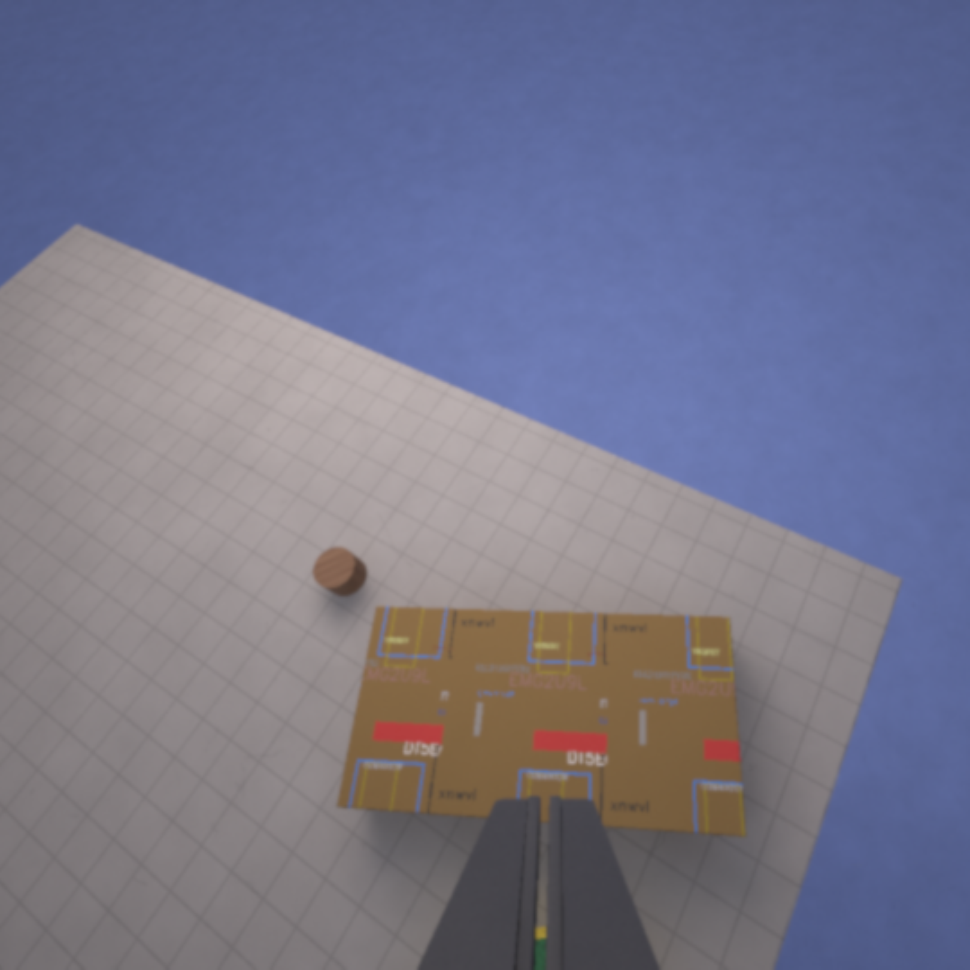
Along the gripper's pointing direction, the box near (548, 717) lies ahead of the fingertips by 0.21 m.
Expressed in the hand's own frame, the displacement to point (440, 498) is 0.09 m left, 0.01 m up and 0.35 m forward.
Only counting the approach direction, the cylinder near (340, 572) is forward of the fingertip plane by 0.30 m.
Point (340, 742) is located 0.32 m from the end effector's fingertips.
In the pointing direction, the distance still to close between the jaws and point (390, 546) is 0.33 m.
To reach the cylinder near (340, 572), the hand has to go left.
